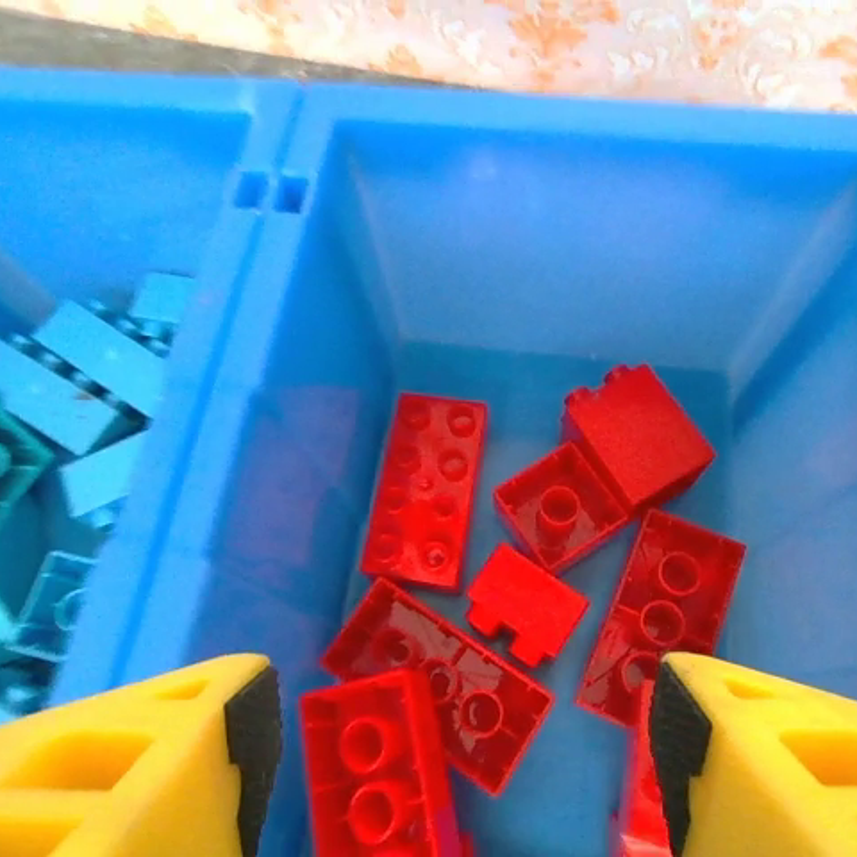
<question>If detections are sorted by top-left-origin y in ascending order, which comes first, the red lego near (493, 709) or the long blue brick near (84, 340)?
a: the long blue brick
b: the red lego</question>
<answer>a: the long blue brick</answer>
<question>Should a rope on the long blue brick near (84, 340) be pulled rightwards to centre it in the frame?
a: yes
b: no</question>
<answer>a: yes</answer>
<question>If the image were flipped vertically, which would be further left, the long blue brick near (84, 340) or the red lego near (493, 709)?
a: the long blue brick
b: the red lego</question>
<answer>a: the long blue brick</answer>
